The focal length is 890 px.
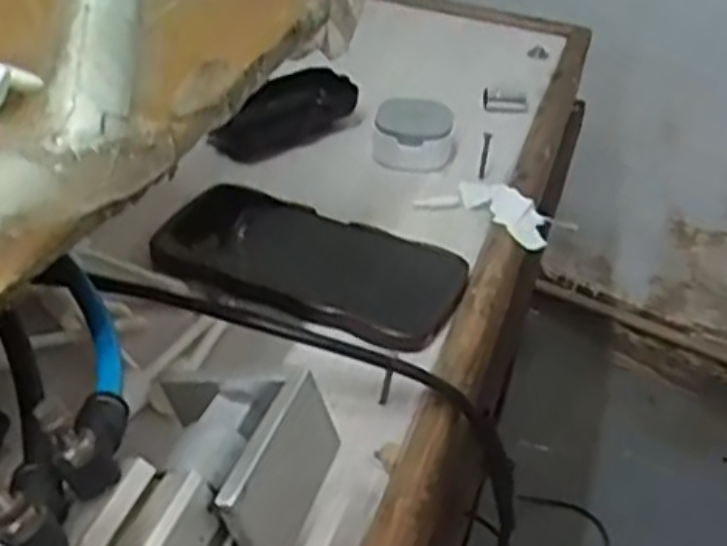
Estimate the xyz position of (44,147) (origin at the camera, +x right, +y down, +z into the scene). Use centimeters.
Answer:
(-10.3, -4.0, 28.8)

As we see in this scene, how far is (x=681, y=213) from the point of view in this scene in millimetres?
1526

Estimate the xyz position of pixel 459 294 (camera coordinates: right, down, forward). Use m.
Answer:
(0.052, 0.012, 0.485)

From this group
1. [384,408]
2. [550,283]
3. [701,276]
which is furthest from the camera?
[550,283]

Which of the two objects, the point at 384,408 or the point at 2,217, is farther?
the point at 384,408

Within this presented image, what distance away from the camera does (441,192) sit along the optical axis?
580mm

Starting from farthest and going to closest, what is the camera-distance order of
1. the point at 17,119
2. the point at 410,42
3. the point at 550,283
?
1. the point at 550,283
2. the point at 410,42
3. the point at 17,119

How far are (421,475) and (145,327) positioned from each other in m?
0.17

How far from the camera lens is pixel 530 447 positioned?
1.41 meters

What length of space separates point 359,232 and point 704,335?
45.02 inches

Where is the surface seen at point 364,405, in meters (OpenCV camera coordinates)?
(0.000, 0.063, 0.427)

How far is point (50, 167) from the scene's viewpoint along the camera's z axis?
0.28m

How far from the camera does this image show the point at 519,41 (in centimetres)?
80.5

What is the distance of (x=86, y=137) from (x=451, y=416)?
20.9cm

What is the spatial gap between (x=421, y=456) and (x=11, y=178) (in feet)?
0.68

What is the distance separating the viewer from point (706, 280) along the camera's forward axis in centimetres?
144.8

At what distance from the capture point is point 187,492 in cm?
25.4

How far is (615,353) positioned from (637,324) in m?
0.07

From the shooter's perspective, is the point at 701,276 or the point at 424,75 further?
the point at 701,276

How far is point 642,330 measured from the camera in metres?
1.56

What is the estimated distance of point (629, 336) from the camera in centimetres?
158.2

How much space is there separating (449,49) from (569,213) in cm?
84.8

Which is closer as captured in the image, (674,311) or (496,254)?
(496,254)
